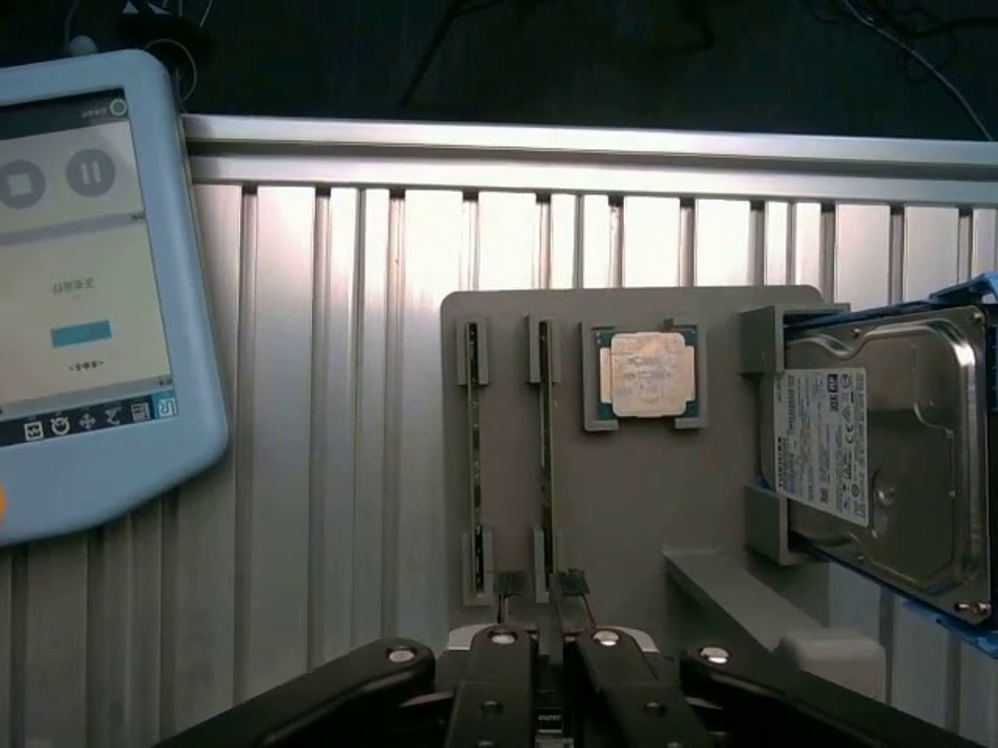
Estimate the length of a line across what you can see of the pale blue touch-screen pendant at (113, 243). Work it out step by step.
True span ≈ 22.5 cm
Edges: (113, 52), (113, 518)
Apparent span = 518 - 52 = 466 px
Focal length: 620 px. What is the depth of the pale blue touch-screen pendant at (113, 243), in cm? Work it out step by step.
Depth = focal length × true span / apparent span = 620 × 22.5 / 466 = 29.9 cm
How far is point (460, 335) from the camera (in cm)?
30.5
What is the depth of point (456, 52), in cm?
112.0
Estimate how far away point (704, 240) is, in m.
0.337
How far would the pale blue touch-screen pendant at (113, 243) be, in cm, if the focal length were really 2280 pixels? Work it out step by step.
Depth = focal length × true span / apparent span = 2280 × 22.5 / 466 = 110.1 cm
